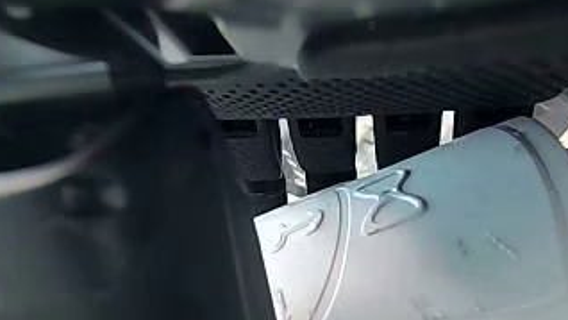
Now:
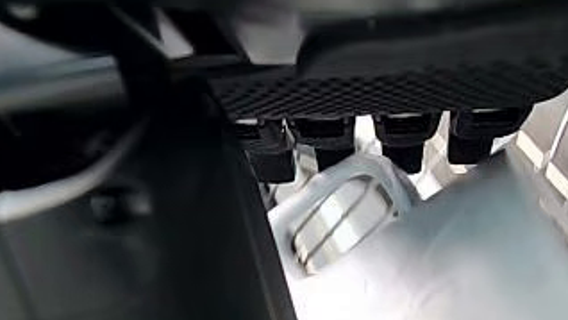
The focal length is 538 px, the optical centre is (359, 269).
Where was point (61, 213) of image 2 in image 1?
on the gripper
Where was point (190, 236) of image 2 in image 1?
on the gripper
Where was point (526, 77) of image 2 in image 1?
on the gripper
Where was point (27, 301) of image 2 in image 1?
on the gripper
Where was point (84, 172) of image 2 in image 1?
on the gripper
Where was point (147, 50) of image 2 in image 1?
on the gripper
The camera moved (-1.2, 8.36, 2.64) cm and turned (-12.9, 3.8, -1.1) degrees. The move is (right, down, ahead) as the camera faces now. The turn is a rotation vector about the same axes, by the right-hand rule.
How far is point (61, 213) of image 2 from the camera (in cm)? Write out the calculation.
Same point in image 1: it moves with the camera, so can't triangulate
Depth ≈ 4.4 cm
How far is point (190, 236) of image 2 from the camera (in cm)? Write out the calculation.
Same point in image 1: it moves with the camera, so can't triangulate
Depth ≈ 5.1 cm
